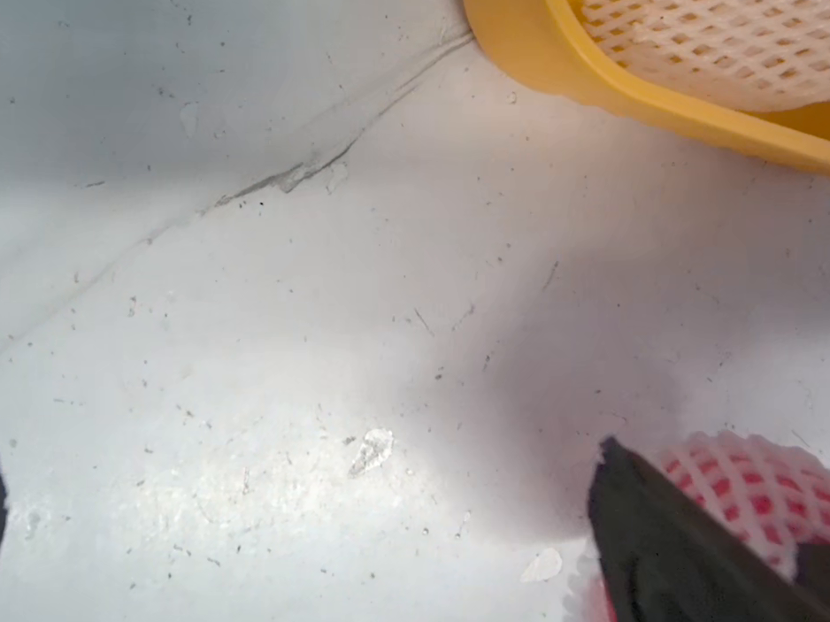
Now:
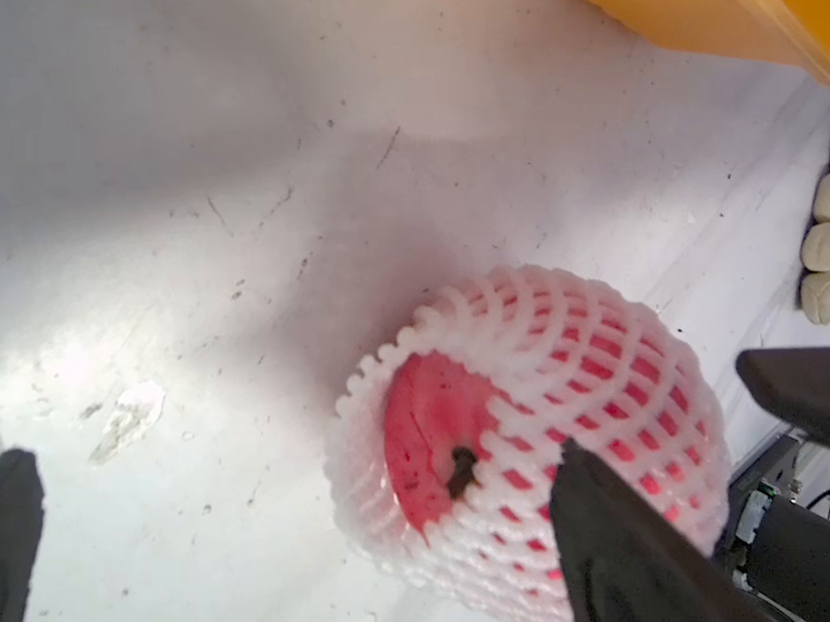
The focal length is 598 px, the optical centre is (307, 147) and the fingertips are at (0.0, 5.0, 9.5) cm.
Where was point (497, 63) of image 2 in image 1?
[647, 207]
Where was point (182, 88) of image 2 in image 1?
[396, 243]
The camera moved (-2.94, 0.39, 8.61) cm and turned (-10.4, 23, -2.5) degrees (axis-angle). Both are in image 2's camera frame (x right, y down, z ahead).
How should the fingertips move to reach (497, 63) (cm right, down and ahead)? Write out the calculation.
Match in image 1: (647, 207)
Lens distortion: small
With the camera's turn undone = (647, 207) rotated by (10.4, -23, 2.5) degrees = (375, 104)
Shift in x = 375 − 497 = -122 px
Pixels from centre = 375 − 307 = 68 px
Depth = (focal length × move right − pixels from centre × move ahead) ÷ shift = (598 × (-2.94) − 68 × 8.61) ÷ (-122) = (-1758.12 − 585.48) ÷ (-122) = -2343.6 ÷ (-122) = 19.2 cm
Right of the camera ≈ 6.1 cm
Down from the camera ≈ -2.5 cm
Offset = (right, down, depth) − fingertips = (6.1, -2.5, 19.2) − (0.0, 5.0, 9.5) = (6.1, -7.5, 9.7) cm
Between the fingers? no
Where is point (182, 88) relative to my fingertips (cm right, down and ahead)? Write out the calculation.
Match in image 1: (396, 243)
Lens distortion: small, but non-square pixels can throw off triangulation
Depth ≈ 13.0 cm
Right of the camera = (x − centre x) × depth ÷ focal length = (182 − 307) × 13.0 ÷ 598 = -2.7 cm
Down from the camera = (y − centre y) × depth ÷ focal length = (88 − 147) × 13.0 ÷ 598 = -1.3 cm
Offset = (right, down, depth) − fingertips = (-2.7, -1.3, 13.0) − (0.0, 5.0, 9.5) = (-2.7, -6.3, 3.5) cm
Between the fingers? no
